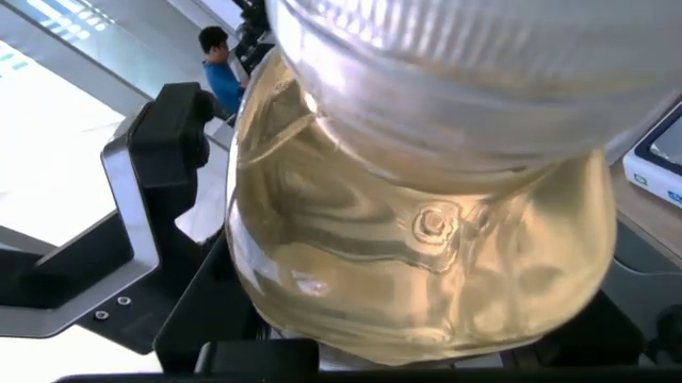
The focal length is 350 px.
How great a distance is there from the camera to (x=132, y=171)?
0.188 metres
